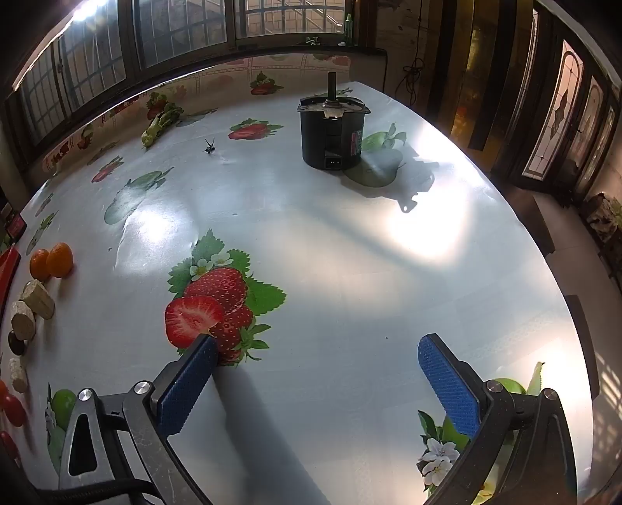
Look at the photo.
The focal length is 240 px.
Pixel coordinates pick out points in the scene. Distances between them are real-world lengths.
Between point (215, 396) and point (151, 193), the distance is 21.4 cm.
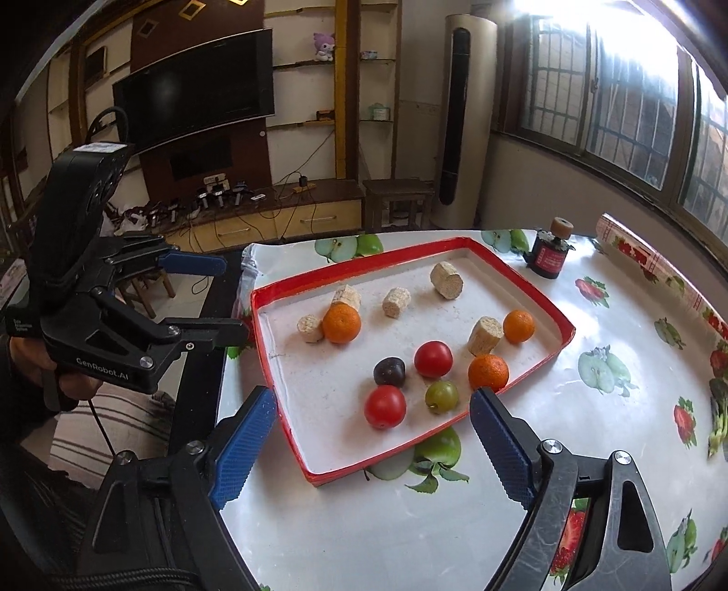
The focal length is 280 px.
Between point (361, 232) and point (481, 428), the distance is 185.8 cm.
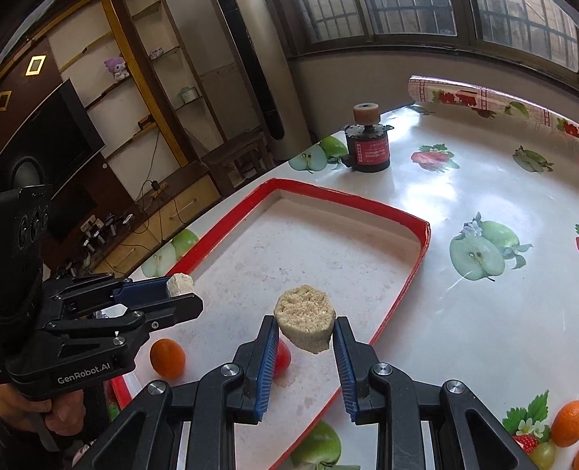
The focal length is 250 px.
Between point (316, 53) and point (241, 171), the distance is 109.5 cm.
